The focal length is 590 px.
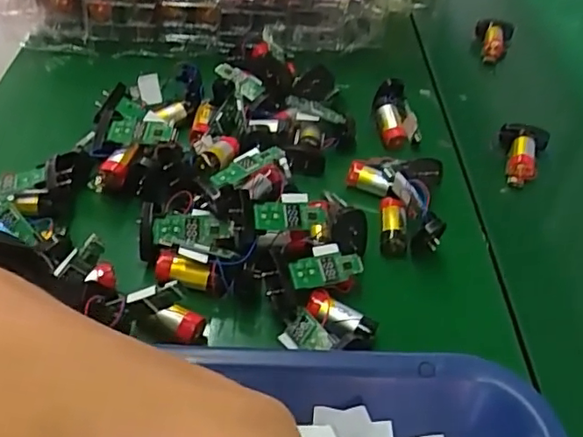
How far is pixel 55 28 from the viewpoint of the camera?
1.564ft

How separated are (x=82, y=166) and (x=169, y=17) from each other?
180mm

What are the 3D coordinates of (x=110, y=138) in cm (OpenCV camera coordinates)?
(-11.0, -4.8, 35.6)

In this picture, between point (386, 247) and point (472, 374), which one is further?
point (386, 247)

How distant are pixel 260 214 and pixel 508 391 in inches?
5.72

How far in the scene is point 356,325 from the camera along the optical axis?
0.960ft

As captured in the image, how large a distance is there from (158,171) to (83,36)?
19.9 cm

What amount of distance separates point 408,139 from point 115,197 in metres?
0.208

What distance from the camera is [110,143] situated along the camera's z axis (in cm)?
35.5

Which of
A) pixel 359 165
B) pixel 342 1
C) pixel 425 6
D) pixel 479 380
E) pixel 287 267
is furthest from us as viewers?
pixel 425 6

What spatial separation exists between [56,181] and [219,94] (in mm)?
134

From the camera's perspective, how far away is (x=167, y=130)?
34.3 centimetres

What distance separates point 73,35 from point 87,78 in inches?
1.51

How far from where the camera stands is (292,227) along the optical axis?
319 millimetres

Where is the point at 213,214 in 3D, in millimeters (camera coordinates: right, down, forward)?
(-42, -2, 317)

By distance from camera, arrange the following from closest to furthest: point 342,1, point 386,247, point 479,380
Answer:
point 479,380, point 386,247, point 342,1

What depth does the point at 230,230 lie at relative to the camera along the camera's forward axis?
1.031 ft

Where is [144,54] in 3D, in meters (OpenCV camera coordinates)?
(-0.123, -0.137, 0.489)

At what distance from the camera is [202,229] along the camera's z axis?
1.038 ft

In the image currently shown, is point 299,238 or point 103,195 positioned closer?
point 299,238

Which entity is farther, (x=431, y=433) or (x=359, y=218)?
(x=359, y=218)

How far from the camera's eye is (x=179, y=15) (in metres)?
0.471

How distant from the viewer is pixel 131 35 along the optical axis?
481 mm
